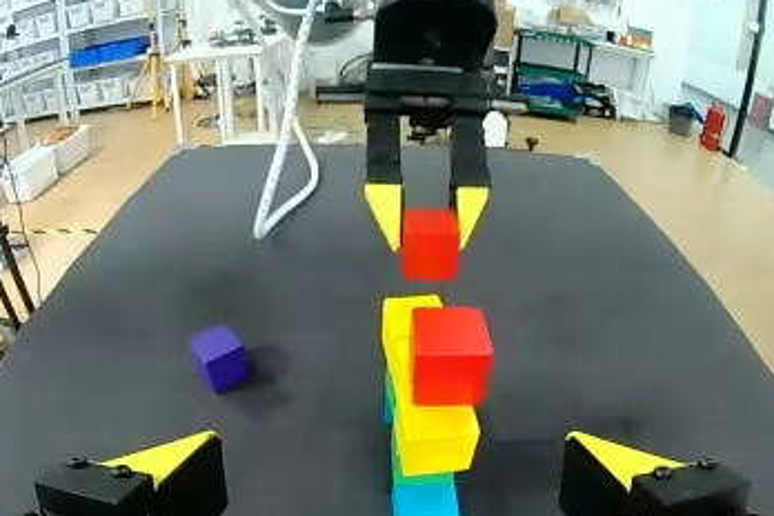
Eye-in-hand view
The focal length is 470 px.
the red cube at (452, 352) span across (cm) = 3.1
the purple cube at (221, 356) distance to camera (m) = 0.286
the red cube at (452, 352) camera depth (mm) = 178
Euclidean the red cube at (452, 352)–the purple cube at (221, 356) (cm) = 17.8
